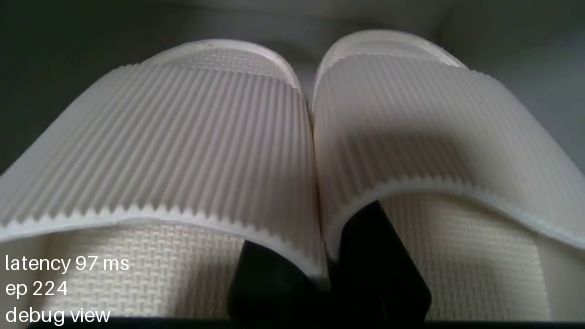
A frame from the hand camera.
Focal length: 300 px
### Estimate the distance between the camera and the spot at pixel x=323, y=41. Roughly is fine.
about 10 inches

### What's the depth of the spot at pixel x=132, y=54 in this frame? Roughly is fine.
about 9 inches

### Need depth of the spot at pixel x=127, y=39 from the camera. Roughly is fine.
about 9 inches

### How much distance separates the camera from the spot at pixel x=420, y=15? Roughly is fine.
about 10 inches

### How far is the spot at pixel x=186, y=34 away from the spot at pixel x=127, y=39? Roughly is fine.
about 2 inches

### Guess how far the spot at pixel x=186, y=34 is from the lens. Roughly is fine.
about 10 inches

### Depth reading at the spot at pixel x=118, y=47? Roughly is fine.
about 9 inches

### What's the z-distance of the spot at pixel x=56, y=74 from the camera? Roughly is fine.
about 8 inches

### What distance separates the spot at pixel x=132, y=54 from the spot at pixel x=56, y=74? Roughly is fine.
about 2 inches

